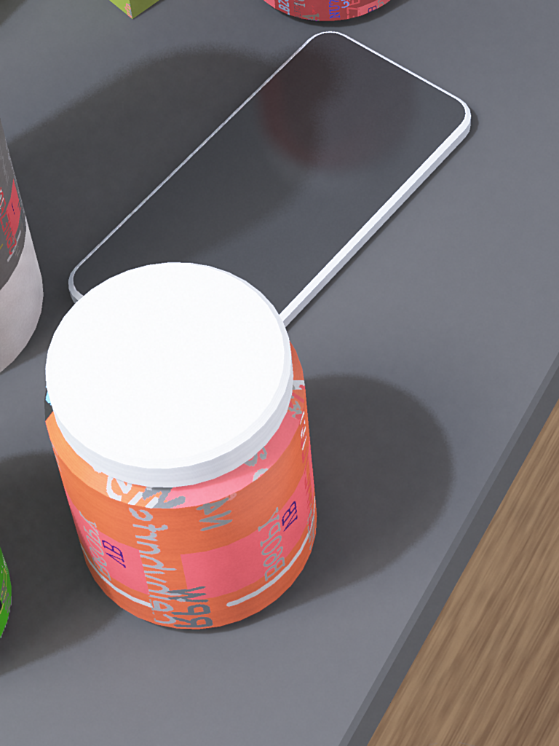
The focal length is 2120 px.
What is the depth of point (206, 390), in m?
0.629
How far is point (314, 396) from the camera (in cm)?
75.1
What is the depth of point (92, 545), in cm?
67.8
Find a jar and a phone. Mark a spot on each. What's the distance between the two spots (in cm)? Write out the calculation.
Jar: pixel (183, 444), depth ≈ 61.9 cm
Phone: pixel (292, 176), depth ≈ 79.6 cm
Gap in the image plane ≈ 10.0 cm
Depth gap = 79.6 - 61.9 = 17.7 cm
Total distance = √(gap in the image plane² + depth gap²) = √(10.0² + 17.7²) = 20.3 cm
